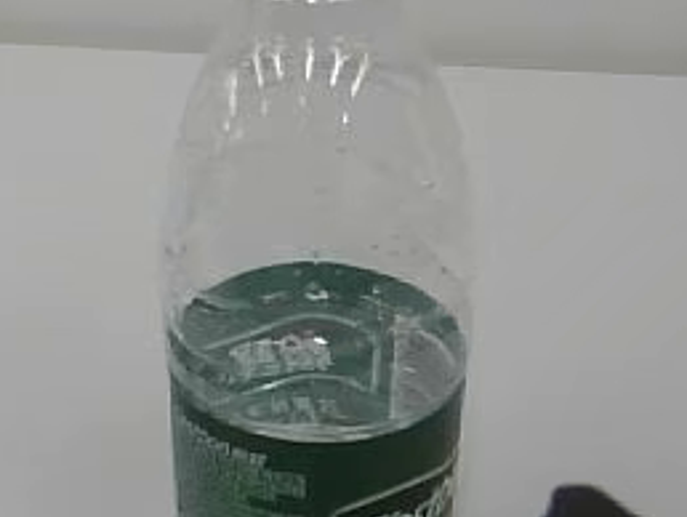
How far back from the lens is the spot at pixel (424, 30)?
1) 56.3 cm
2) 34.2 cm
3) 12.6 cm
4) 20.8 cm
1
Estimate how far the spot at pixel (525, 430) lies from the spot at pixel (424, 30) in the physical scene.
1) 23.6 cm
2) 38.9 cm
1
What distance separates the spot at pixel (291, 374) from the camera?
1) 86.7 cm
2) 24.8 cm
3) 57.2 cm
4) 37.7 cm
2
